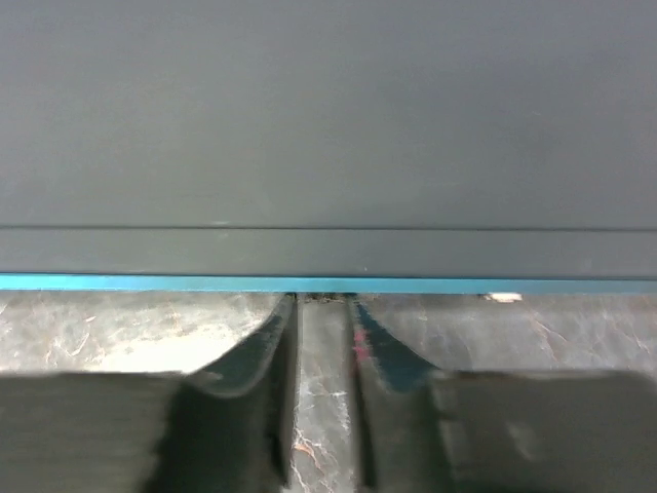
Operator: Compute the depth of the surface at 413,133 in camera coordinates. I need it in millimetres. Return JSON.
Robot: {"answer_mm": 133}
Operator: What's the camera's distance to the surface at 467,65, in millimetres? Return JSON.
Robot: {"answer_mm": 134}
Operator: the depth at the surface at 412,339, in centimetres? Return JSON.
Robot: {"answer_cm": 17.3}
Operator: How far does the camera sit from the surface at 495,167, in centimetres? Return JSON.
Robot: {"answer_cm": 13.3}
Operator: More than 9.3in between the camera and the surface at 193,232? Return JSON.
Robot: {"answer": false}
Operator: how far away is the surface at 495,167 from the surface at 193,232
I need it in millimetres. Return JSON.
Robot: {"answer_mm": 102}
